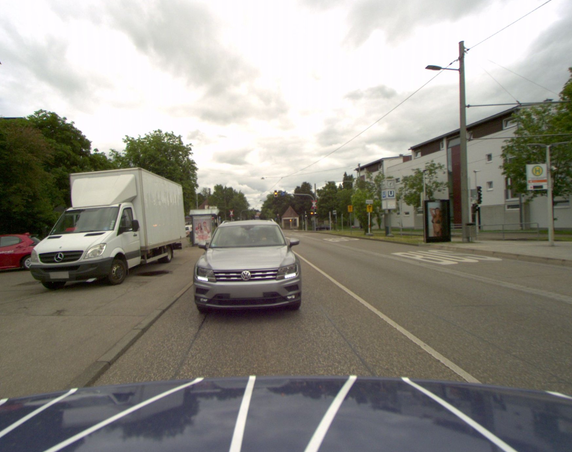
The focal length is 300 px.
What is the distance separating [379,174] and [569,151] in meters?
25.6

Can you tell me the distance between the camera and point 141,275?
9.73 meters

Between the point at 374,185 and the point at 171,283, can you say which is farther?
the point at 374,185

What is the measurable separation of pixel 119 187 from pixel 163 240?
107 inches

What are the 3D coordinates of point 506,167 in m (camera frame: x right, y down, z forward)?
(18.07, -4.80, 27.11)

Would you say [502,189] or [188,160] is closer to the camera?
[502,189]

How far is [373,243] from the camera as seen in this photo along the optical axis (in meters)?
21.4

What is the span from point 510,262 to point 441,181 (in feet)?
95.7

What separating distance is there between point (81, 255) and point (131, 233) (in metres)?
2.00

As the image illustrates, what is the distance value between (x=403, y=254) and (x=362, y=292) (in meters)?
8.45

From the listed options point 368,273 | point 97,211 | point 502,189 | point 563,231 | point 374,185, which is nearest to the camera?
point 97,211

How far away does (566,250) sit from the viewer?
483 inches

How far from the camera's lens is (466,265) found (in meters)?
11.0

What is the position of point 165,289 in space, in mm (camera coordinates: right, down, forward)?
(-3204, 1668, 7487)

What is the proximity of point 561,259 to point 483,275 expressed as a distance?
9.85ft

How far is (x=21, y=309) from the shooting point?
218 inches

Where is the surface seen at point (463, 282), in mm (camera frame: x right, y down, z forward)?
(4584, 1496, 8415)

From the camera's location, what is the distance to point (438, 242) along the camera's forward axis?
56.1ft

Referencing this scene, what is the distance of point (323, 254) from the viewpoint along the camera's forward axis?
15.6m

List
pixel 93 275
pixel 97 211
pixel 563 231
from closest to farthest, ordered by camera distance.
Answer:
pixel 93 275, pixel 97 211, pixel 563 231

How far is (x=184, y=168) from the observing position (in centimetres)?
4647

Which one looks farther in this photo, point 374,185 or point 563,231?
point 374,185

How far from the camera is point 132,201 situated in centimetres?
874
